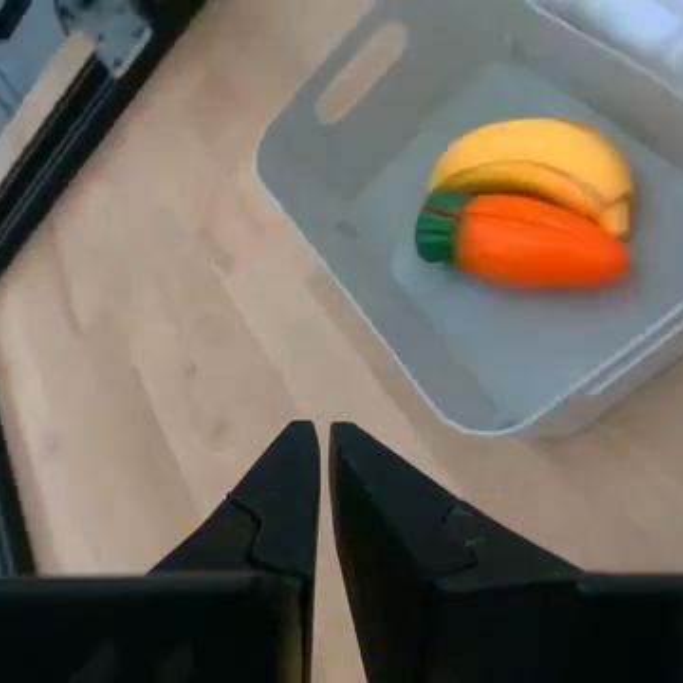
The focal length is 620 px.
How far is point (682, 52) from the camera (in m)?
0.245
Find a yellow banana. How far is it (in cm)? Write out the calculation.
Position in the image: (541, 158)
Edge pixels: (454, 143), (632, 189)
Span in the image = √((632 - 454)² + (189 - 143)²) = 184 px
Real span ≈ 7.9 cm
Depth = focal length × real span / span in the image = 620 × 7.9 / 184 = 26.6 cm
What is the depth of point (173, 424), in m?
0.401
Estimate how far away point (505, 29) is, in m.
0.291
